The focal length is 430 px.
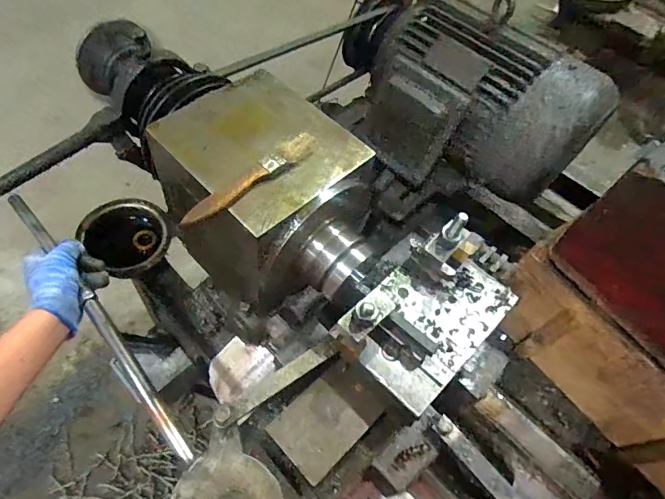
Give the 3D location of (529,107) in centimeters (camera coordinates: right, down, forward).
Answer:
(24.1, -17.5, 55.9)

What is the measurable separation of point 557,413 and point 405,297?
32.4 cm

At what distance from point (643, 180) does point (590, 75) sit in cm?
19.9

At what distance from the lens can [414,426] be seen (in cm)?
44.0

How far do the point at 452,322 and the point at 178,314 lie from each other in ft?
1.383

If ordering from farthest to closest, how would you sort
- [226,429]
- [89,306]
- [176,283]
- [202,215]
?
1. [176,283]
2. [89,306]
3. [226,429]
4. [202,215]

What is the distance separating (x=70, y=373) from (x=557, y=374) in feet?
4.125

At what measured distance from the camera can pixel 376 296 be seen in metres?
0.410

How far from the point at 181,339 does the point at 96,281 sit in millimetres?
183

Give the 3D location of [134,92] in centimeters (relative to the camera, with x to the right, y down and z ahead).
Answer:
(-24.6, -19.4, 51.6)

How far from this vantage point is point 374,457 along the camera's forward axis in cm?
42.4

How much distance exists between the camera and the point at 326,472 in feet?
1.304

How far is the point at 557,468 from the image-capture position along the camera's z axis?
0.468 meters

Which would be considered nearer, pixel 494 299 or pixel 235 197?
pixel 235 197

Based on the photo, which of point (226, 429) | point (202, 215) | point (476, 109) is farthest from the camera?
point (476, 109)

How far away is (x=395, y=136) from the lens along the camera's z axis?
609 millimetres

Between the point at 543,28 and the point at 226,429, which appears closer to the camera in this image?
the point at 226,429

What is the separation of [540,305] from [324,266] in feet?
1.102

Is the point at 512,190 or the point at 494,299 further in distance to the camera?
the point at 512,190

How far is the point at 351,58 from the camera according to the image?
0.707 m

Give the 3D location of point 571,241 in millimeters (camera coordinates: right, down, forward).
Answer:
(266, -9, 512)

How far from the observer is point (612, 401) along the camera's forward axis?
0.559 metres

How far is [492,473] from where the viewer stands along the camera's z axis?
0.424m
